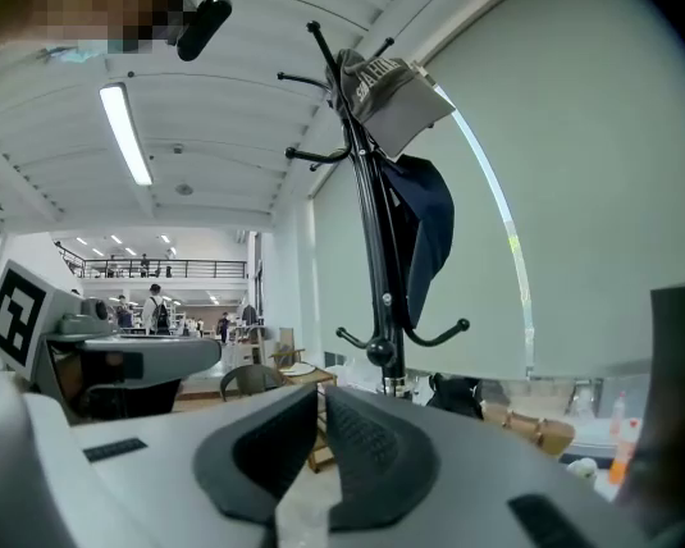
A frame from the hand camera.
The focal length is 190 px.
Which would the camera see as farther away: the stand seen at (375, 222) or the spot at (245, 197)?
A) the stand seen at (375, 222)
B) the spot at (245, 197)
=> B
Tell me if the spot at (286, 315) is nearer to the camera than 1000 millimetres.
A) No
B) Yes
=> A
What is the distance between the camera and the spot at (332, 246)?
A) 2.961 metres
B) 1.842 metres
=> B
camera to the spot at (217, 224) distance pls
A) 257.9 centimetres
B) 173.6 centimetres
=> A
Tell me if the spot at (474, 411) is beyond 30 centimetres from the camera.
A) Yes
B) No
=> A
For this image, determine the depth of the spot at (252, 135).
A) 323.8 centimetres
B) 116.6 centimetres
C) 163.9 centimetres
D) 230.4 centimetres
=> C
